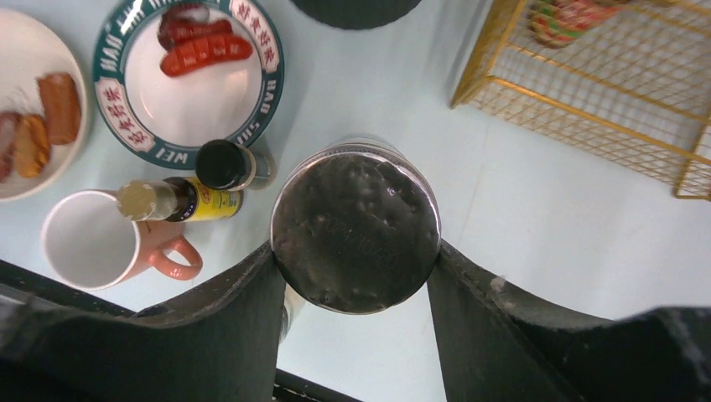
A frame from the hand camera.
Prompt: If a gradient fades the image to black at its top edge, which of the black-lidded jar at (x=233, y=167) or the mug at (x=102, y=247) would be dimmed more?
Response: The black-lidded jar

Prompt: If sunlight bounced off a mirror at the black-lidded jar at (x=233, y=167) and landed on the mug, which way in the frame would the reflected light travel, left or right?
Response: Left

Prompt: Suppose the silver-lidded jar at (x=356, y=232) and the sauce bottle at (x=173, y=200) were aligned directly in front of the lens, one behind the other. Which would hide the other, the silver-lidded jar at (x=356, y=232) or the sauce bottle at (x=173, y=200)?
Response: The silver-lidded jar

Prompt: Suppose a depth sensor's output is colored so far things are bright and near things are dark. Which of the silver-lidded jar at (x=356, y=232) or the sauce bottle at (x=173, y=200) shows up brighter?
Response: The sauce bottle

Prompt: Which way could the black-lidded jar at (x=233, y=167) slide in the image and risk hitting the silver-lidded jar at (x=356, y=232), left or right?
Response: Right

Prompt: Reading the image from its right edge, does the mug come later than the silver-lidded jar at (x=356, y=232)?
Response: Yes

